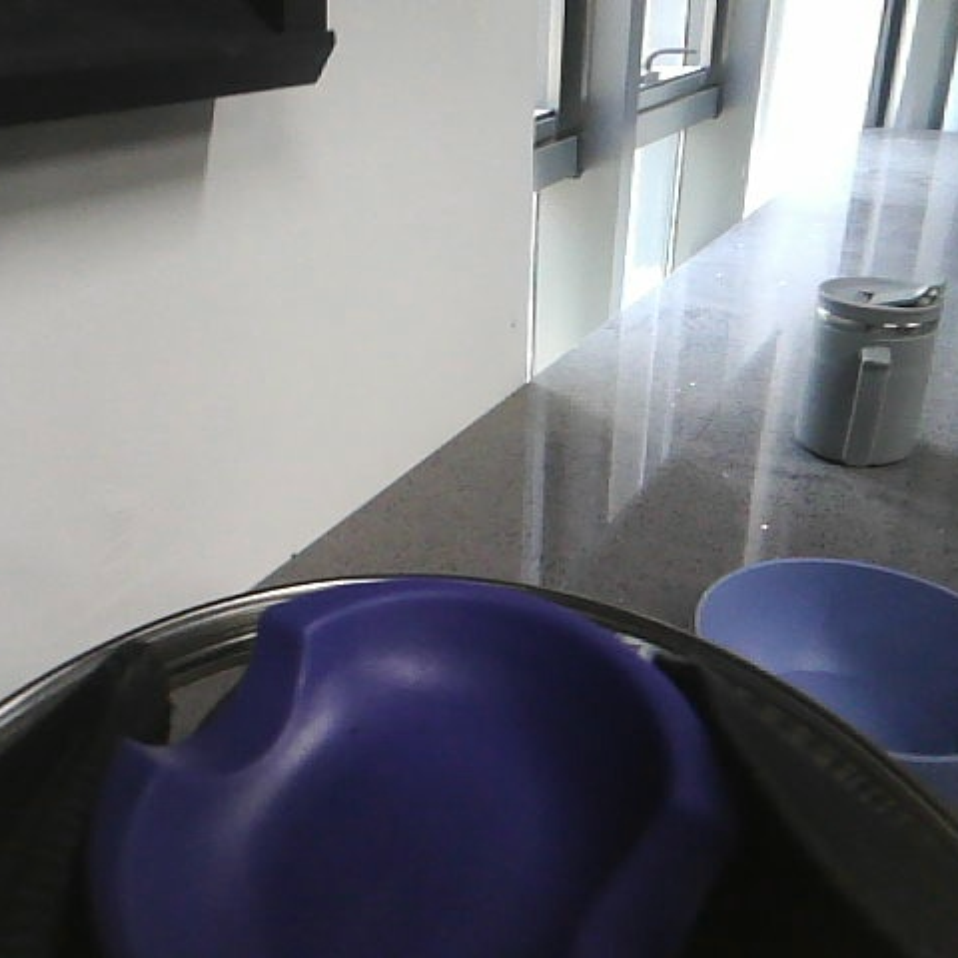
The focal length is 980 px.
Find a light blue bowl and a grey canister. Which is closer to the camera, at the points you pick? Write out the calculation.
Light blue bowl: pixel (903, 657), depth ≈ 49.5 cm
Grey canister: pixel (877, 324), depth ≈ 69.9 cm
Depths: 49.5 < 69.9
Closer to the camera: light blue bowl
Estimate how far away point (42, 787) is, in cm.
7.9
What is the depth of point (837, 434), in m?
0.733
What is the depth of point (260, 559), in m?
0.600
